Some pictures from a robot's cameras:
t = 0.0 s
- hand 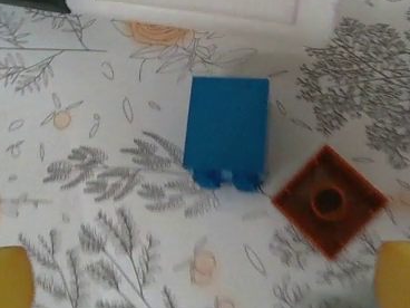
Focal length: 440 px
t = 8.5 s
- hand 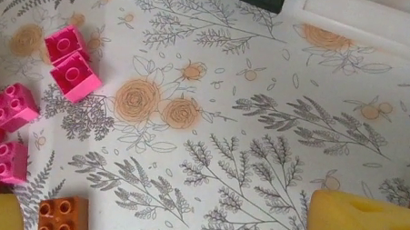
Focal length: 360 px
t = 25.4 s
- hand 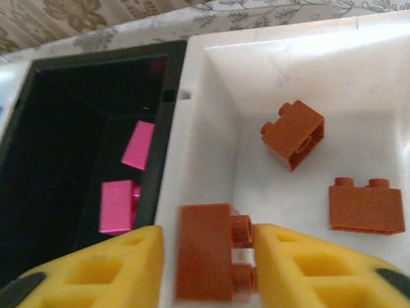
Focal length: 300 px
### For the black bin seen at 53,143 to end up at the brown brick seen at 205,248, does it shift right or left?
right

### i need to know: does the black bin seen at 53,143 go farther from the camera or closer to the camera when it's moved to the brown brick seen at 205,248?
closer

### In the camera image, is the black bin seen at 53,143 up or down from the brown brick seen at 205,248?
up

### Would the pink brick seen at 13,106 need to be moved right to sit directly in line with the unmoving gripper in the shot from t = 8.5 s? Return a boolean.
true

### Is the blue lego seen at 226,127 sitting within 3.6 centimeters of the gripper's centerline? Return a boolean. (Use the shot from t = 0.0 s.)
true

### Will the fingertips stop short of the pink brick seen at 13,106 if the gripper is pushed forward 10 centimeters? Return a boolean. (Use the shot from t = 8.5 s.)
true

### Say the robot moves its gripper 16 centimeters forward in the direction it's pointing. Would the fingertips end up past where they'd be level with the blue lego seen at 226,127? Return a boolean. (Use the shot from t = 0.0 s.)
true

